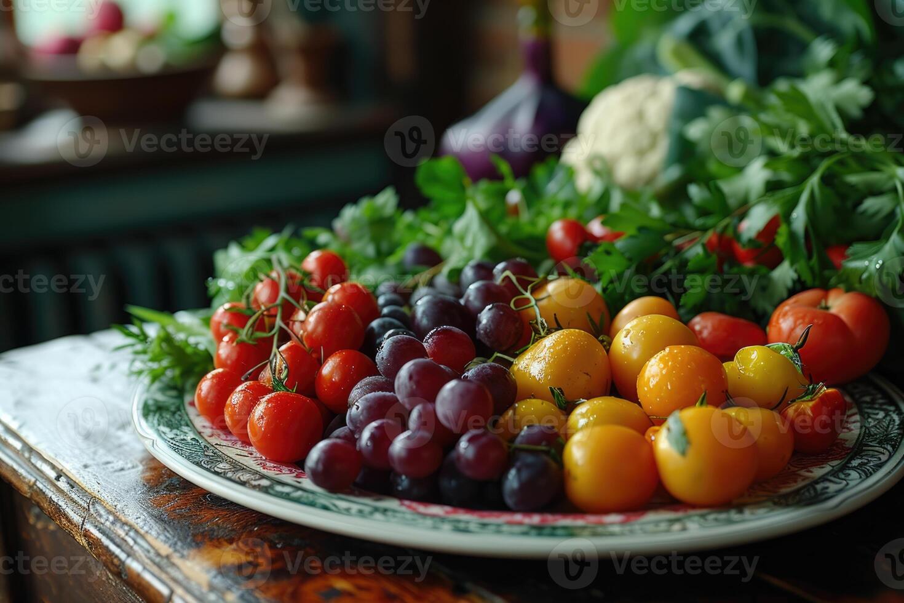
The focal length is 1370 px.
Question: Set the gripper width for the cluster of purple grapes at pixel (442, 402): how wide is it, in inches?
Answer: ~3.7 in

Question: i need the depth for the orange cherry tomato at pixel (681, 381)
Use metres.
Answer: ~0.541 m

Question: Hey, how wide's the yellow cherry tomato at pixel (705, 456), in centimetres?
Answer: ~3.9 cm

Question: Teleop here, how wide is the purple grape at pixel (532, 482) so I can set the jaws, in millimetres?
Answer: ~24 mm

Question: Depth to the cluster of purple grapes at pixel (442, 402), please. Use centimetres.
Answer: ~51.9 cm

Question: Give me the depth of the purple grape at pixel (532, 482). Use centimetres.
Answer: ~50.6 cm

